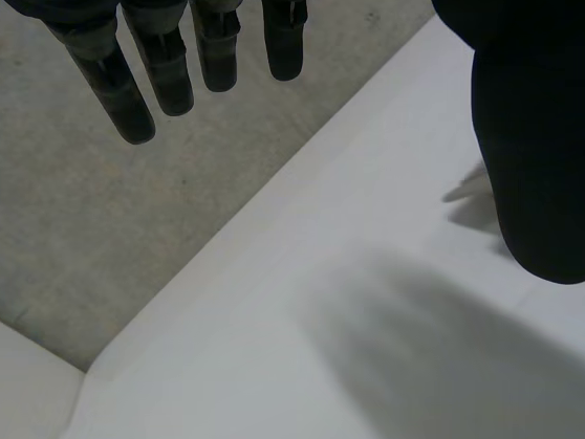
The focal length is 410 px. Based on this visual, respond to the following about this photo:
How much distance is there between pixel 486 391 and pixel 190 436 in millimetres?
242

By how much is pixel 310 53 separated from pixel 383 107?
19.7 centimetres

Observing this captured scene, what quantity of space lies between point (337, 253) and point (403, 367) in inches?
6.05

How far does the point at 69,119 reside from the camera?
0.614m

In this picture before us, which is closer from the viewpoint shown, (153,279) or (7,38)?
(7,38)

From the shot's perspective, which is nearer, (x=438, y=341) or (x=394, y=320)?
(x=438, y=341)

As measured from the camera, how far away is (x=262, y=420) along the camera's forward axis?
0.917 feet

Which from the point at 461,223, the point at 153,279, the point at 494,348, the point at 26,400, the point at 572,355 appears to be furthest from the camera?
the point at 153,279

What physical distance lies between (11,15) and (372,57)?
542 mm

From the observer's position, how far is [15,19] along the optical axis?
56.9 cm

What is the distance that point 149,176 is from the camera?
66.4cm

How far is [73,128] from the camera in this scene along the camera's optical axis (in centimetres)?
61.8

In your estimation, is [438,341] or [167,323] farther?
[167,323]

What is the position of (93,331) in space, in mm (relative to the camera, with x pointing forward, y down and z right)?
(697, 192, -339)

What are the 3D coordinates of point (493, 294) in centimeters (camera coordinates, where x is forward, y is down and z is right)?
(22.2, 4.1, 11.0)

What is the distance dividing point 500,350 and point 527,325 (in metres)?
0.018

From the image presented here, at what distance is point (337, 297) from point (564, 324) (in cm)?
16.5

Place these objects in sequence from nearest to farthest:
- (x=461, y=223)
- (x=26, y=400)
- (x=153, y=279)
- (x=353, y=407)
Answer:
1. (x=353, y=407)
2. (x=461, y=223)
3. (x=26, y=400)
4. (x=153, y=279)

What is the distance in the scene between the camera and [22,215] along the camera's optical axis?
626mm

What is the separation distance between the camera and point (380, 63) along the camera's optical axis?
727 mm

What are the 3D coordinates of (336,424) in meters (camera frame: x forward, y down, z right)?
(0.233, 0.119, 0.025)

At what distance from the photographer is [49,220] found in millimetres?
638

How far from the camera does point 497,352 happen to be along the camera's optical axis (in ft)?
0.645
